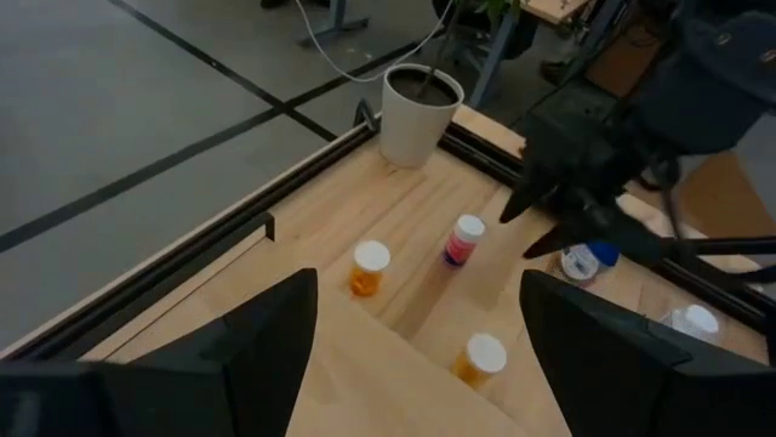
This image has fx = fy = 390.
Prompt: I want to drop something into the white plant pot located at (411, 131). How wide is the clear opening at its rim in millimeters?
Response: 117

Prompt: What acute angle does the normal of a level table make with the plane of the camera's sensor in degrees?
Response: 45

